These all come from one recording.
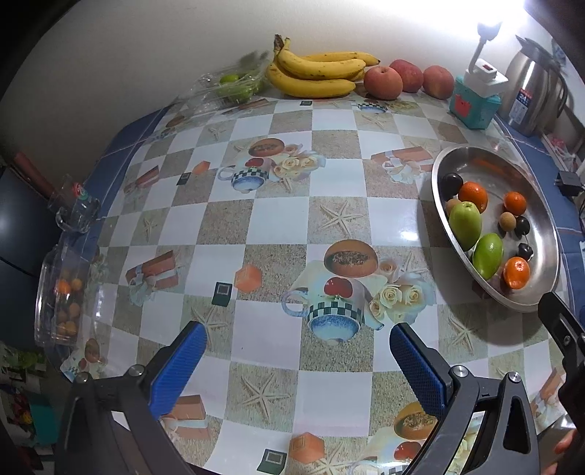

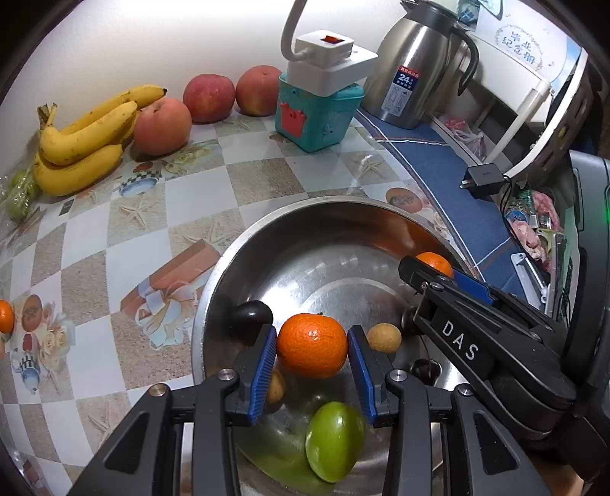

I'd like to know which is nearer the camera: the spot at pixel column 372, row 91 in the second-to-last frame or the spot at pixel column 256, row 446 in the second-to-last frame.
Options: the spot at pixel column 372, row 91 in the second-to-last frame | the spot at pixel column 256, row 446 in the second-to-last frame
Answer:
the spot at pixel column 256, row 446 in the second-to-last frame
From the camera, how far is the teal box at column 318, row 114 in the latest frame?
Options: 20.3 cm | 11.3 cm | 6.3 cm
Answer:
20.3 cm
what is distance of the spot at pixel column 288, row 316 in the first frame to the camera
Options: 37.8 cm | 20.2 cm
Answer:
20.2 cm
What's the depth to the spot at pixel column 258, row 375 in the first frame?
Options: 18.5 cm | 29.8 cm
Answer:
18.5 cm
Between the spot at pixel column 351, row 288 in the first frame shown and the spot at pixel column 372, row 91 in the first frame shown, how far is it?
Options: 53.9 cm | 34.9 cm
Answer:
34.9 cm
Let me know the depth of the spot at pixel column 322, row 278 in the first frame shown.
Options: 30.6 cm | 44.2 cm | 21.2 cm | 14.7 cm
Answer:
21.2 cm
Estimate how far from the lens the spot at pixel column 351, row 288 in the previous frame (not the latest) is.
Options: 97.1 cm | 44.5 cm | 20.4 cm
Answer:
20.4 cm
